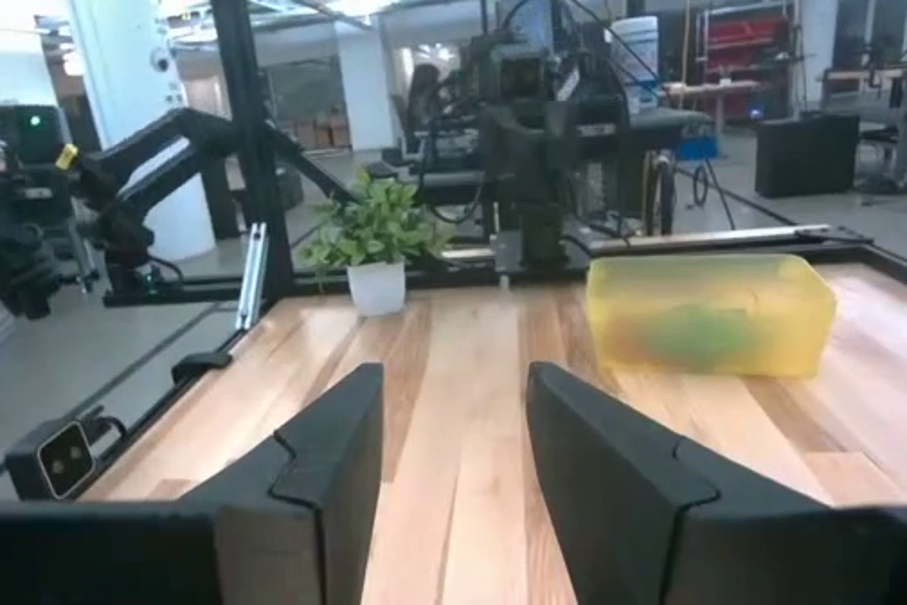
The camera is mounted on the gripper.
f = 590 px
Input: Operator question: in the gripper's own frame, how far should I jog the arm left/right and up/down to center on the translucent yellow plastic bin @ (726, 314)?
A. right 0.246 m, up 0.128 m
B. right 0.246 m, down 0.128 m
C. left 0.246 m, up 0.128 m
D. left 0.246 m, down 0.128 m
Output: B
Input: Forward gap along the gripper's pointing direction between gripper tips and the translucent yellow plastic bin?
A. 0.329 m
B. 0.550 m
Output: A
